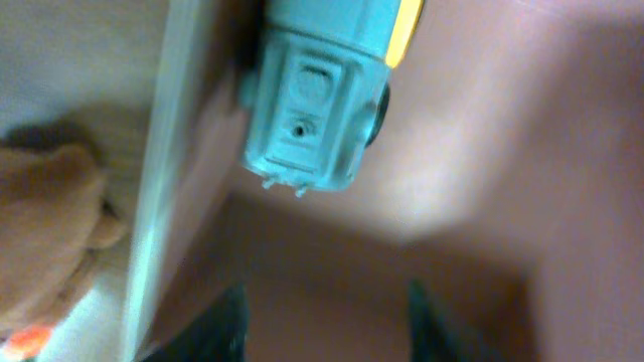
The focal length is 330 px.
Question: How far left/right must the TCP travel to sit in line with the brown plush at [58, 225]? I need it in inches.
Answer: 5.4 inches to the left, roughly.

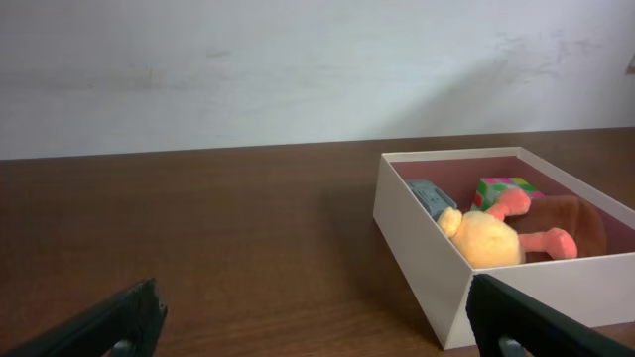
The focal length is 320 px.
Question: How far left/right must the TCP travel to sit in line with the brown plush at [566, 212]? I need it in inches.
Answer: 9.2 inches to the right, roughly.

